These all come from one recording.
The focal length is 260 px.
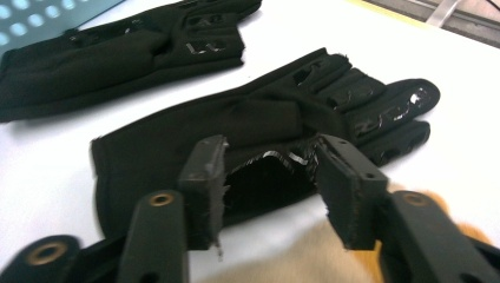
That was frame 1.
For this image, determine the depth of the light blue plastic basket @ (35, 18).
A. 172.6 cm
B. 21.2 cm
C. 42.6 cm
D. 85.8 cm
B.
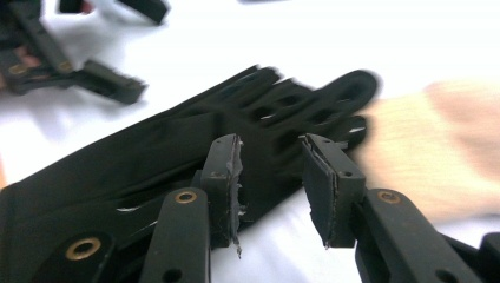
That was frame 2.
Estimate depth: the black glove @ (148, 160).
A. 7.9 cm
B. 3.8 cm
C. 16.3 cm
C.
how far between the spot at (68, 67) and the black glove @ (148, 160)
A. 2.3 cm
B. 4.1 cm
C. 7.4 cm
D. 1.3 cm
C.
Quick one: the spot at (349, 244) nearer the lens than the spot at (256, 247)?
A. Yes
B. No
A.
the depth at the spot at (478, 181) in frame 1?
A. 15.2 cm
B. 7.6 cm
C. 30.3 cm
A.
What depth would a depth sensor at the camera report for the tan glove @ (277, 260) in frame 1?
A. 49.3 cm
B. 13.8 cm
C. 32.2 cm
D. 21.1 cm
B.
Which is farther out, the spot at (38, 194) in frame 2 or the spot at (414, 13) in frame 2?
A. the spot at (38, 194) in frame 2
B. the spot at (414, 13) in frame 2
B.
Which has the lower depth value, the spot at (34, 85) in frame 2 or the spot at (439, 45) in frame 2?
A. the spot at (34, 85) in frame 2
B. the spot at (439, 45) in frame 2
A.
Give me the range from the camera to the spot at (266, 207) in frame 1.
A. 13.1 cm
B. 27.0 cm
A.
